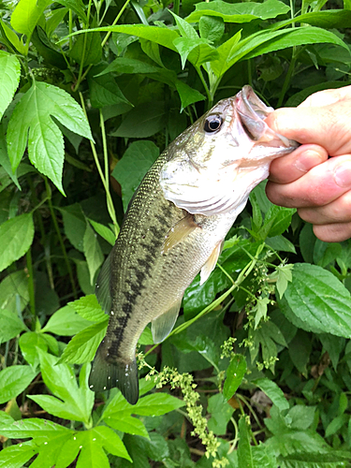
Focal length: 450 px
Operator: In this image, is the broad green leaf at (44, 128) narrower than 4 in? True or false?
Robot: True.
